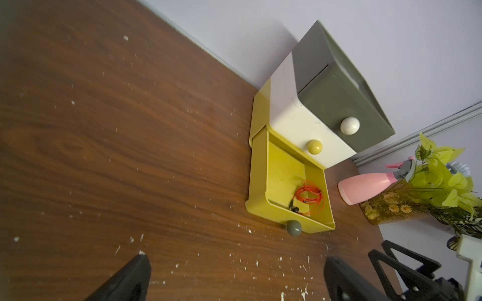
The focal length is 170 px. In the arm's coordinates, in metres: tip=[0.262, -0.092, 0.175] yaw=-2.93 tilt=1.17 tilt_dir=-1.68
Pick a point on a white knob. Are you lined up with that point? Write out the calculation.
White knob: at (350, 123)
Going straight down, the gripper lands at: (162, 274)
Error right in the picture ~ 0.214 m
Error up in the picture ~ 0.208 m
Picture right, in the arm's axes = (cos(yaw), sin(yaw)) = (cos(-2.93), sin(-2.93)) = (-0.978, -0.210)
Picture up, in the arm's axes = (-sin(yaw), cos(yaw)) = (0.210, -0.978)
Move = error right * picture right + error up * picture up = 0.214 * (-0.978, -0.210) + 0.208 * (0.210, -0.978) = (-0.166, -0.248) m
New position = tip + move = (0.262, -0.092) + (-0.166, -0.248) = (0.096, -0.340) m
Length of the move = sqrt((-0.166)**2 + (-0.248)**2) = 0.298 m
Lined up (within 0.02 m)? 0.298 >= 0.02, so no
